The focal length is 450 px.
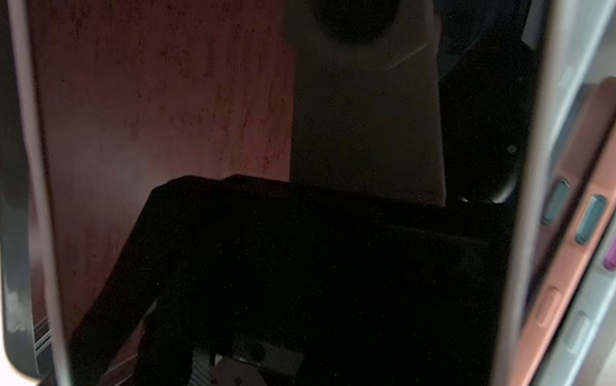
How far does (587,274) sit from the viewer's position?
20.9cm

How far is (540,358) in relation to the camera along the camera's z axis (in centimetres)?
22.4

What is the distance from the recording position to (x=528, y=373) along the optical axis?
22.7 cm

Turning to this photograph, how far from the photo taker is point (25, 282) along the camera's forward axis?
0.480ft

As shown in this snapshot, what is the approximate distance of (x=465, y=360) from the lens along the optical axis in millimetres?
83

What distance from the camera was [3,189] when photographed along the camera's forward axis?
13.0 cm

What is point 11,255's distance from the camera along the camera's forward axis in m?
0.141

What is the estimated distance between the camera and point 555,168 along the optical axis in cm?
19.9
